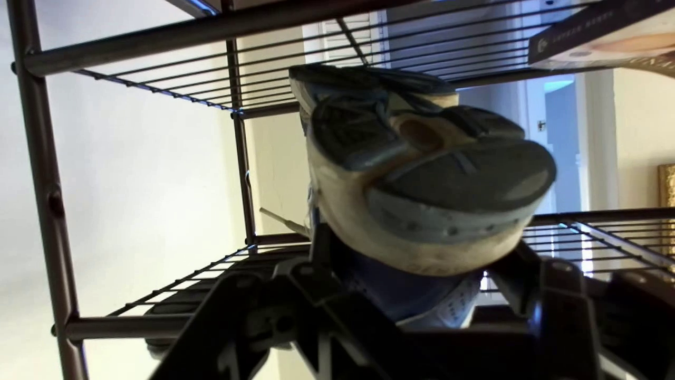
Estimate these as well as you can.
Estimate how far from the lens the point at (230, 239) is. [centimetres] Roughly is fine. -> 117 cm
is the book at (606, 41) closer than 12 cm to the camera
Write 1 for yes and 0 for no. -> 0
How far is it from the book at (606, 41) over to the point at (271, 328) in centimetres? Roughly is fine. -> 25 cm
